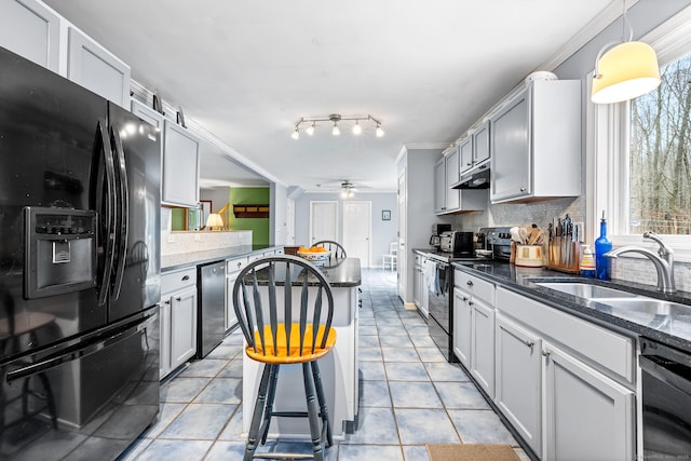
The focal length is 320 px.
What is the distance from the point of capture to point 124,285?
1.50m

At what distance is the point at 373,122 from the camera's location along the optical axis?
3631 millimetres

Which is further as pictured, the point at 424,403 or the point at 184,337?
the point at 184,337

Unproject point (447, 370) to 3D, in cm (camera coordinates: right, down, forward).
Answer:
(81, 112, 257)

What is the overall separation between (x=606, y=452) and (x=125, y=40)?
315cm

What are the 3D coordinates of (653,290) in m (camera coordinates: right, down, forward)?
(1.36, 0.27, 1.42)

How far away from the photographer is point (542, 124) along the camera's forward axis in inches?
81.0

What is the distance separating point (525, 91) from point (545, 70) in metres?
0.48

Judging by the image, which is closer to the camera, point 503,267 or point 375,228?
point 503,267

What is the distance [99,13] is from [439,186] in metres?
3.70

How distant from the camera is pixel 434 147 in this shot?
450cm

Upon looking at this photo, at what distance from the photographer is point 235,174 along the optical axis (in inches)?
260

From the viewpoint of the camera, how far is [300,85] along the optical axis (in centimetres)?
272

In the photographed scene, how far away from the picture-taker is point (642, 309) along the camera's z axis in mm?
1414

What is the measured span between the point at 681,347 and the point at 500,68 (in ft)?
7.38

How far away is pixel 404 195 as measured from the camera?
15.9 ft

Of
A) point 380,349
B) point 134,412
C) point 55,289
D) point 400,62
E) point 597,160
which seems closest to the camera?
point 55,289

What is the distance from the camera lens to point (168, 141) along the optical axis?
8.90 feet

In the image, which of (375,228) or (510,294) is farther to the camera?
(375,228)

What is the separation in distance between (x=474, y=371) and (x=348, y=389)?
104cm

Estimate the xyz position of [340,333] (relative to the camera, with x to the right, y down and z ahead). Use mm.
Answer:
(-26, 542, 1710)

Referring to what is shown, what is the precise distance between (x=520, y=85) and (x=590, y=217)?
135 cm

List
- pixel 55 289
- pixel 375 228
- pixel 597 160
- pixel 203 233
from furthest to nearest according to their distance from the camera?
1. pixel 375 228
2. pixel 203 233
3. pixel 597 160
4. pixel 55 289
